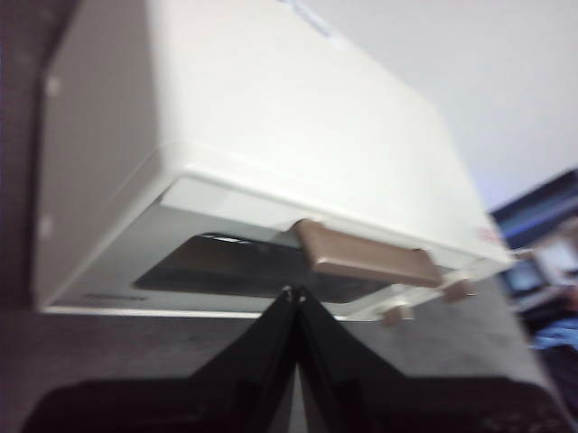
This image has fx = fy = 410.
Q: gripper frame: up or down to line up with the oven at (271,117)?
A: Up
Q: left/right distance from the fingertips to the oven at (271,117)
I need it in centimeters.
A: 1.4 centimeters left
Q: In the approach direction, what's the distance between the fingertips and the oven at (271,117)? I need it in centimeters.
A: Approximately 11.2 centimeters
